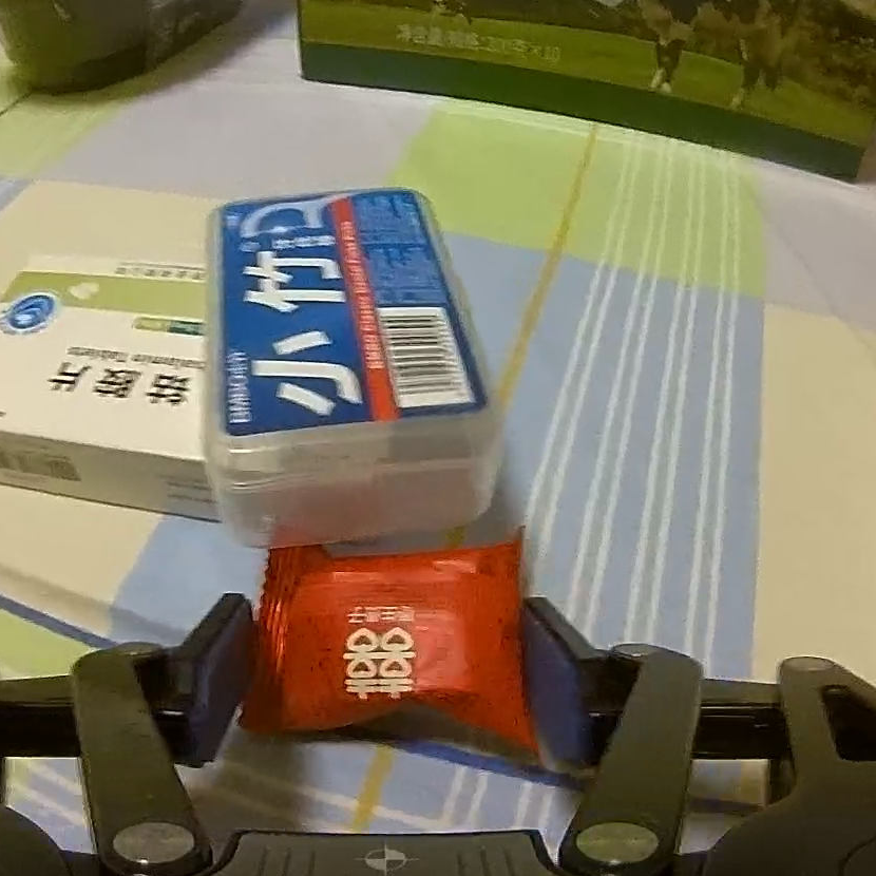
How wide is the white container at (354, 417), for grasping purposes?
Maybe 51 mm.
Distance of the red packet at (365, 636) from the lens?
Maybe 133 mm.
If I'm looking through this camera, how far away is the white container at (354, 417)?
It's about 139 mm away.
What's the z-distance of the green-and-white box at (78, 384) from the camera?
Roughly 187 mm from the viewpoint.
